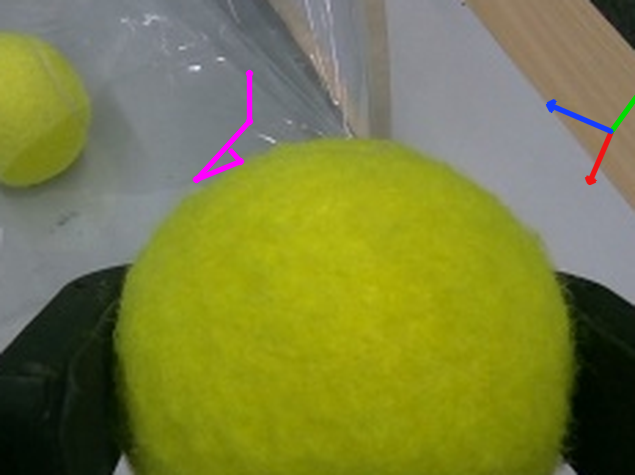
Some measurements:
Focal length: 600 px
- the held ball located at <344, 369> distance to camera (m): 0.066
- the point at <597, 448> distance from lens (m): 0.081
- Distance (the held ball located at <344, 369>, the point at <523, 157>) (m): 0.292
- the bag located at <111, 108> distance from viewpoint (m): 0.310
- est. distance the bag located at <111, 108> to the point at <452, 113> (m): 0.184
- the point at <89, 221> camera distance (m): 0.283
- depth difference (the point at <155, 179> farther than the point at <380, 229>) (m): 0.223
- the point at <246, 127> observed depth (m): 0.316
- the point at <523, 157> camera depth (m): 0.332
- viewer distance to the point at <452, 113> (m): 0.338
